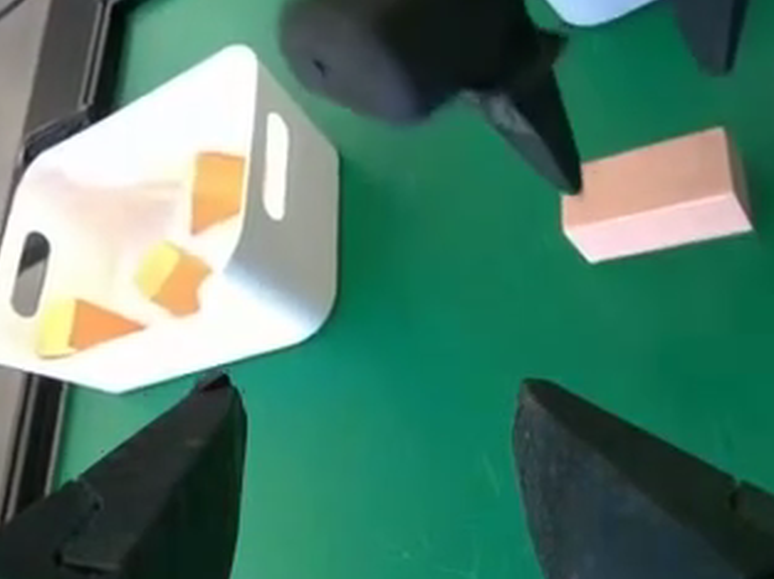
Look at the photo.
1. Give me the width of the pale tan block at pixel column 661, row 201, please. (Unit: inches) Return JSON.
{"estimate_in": 1.5}
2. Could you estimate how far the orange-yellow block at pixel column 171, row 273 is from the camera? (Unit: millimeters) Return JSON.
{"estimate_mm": 466}
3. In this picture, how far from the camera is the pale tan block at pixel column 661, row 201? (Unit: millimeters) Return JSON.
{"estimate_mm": 289}
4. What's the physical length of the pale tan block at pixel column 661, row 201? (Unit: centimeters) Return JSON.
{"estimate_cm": 6.3}
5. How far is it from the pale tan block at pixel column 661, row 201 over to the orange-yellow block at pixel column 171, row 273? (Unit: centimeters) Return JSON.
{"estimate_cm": 27.4}
